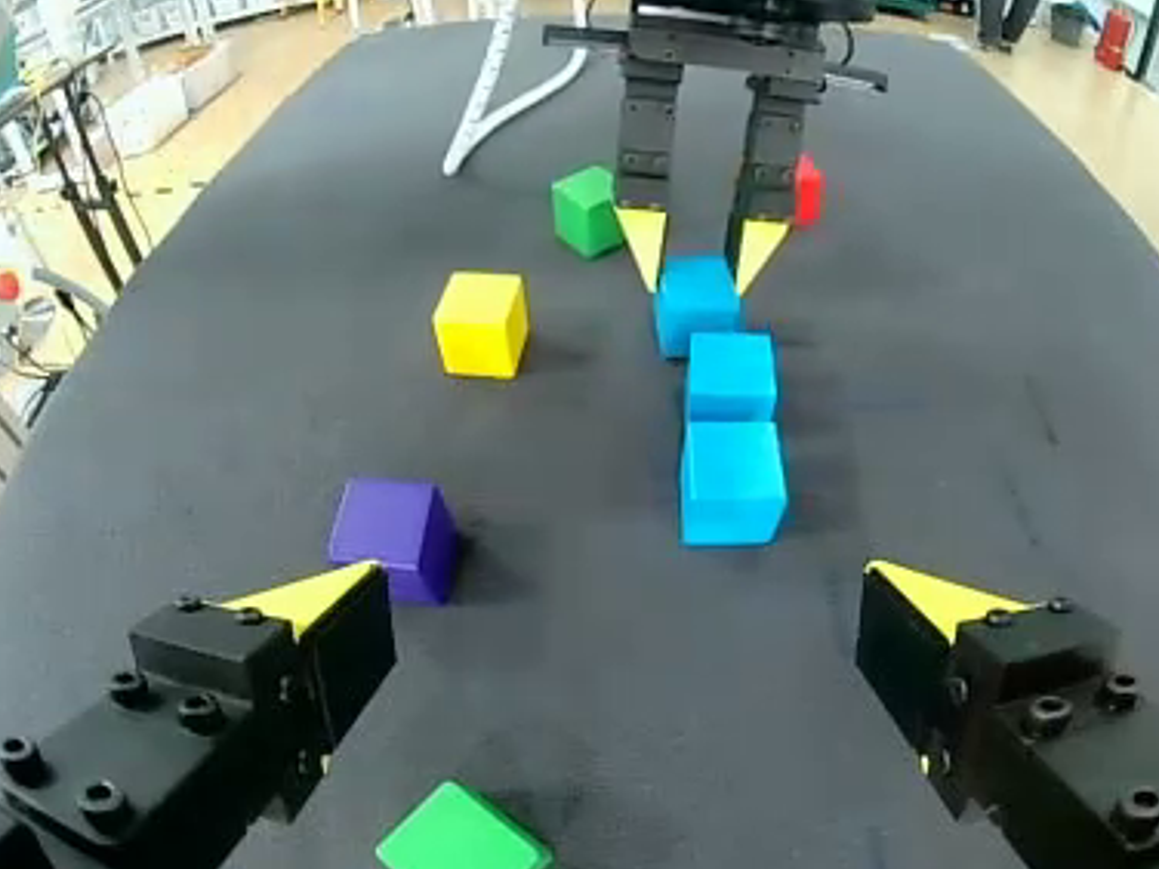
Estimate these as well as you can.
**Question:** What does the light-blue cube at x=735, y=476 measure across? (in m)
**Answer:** ~0.031 m

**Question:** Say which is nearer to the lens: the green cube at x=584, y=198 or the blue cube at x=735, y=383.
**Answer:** the blue cube

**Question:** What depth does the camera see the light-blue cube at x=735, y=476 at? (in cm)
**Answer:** ~19.7 cm

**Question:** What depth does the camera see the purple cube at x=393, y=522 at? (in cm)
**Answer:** ~18.0 cm

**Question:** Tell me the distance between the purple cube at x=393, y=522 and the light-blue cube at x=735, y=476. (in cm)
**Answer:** ~10.5 cm

